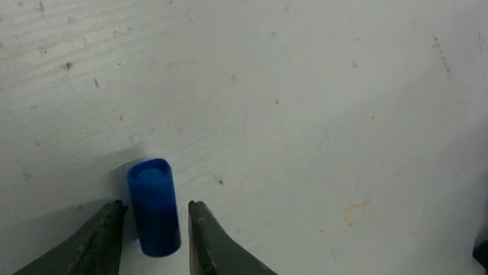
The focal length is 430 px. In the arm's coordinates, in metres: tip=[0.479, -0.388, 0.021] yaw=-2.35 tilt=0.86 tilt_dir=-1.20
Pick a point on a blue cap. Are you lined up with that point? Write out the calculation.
Blue cap: pixel (150, 180)
Where the gripper would land if lowered vertically: (159, 207)
Error right in the picture ≈ -0.006 m
Error up in the picture ≈ 0.012 m
Picture right, in the arm's axes = (cos(yaw), sin(yaw)) = (cos(-2.35), sin(-2.35)) = (-0.703, -0.711)
Picture up, in the arm's axes = (-sin(yaw), cos(yaw)) = (0.711, -0.703)
Move = error right · picture right + error up · picture up = -0.006 · (-0.703, -0.711) + 0.012 · (0.711, -0.703) = (0.013, -0.004) m
Target = tip + move = (0.479, -0.388) + (0.013, -0.004) = (0.492, -0.392) m
Distance to move = √(0.013² + (-0.004)²) = 0.014 m
Lined up (within 0.02 m)? 0.014 < 0.02, so yes
